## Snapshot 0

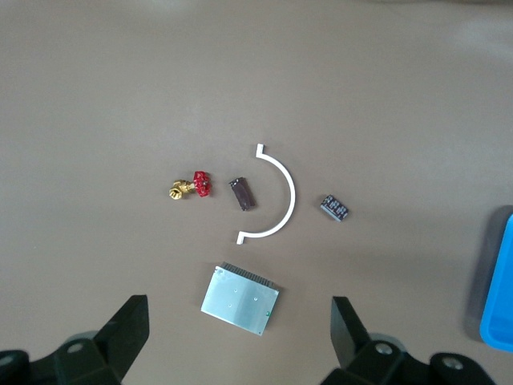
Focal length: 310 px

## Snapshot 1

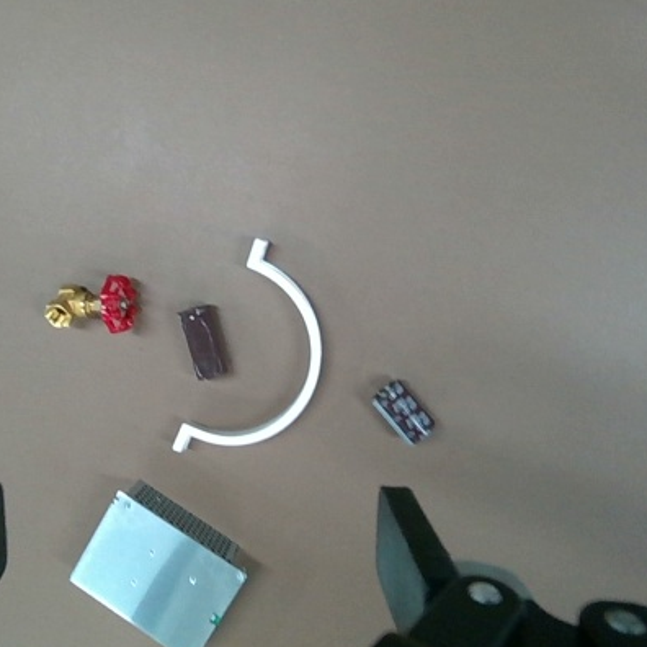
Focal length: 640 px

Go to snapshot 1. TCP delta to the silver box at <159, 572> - Left by 52 millimeters; down by 222 millimeters; forward by 361 millimeters.
